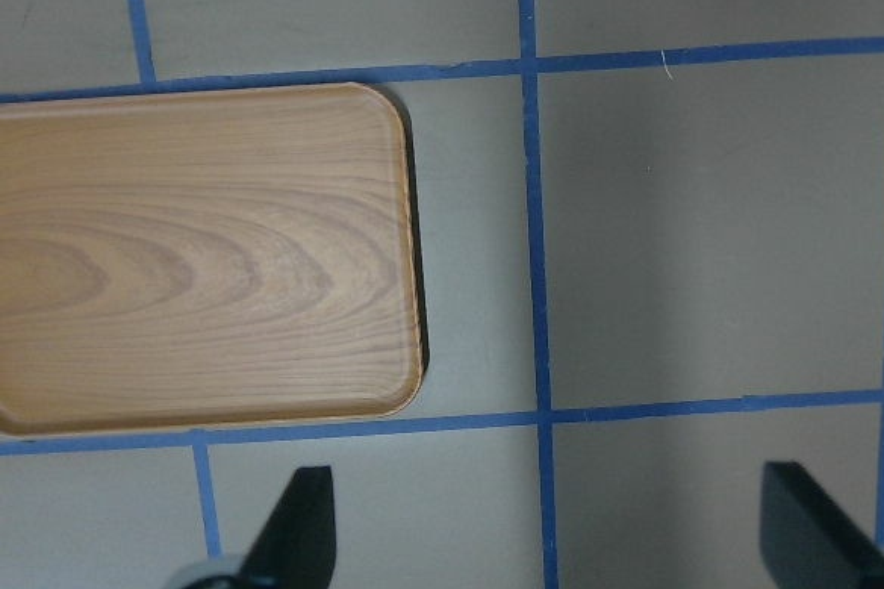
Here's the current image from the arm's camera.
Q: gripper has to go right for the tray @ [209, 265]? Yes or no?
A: No
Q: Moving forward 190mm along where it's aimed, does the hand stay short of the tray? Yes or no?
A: Yes
